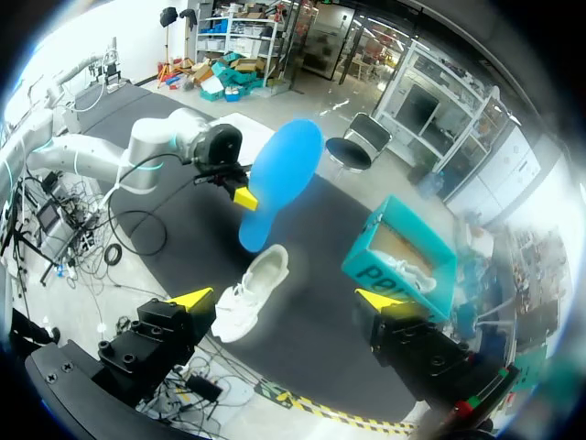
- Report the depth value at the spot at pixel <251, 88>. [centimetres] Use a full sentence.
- The spot at pixel <251, 88> is at a depth of 270.6 centimetres.
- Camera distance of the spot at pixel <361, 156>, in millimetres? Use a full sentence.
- In camera coordinates, the spot at pixel <361, 156> has a depth of 1330 millimetres.
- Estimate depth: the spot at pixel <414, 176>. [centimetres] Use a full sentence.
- From the lens, the spot at pixel <414, 176> is about 231.6 centimetres away.
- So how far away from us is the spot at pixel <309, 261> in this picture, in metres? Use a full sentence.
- In this image, the depth of the spot at pixel <309, 261> is roughly 0.589 metres.
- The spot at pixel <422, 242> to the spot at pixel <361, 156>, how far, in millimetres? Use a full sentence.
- The real-world distance between the spot at pixel <422, 242> and the spot at pixel <361, 156> is approximately 908 millimetres.
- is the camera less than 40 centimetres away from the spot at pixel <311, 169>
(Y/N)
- Y
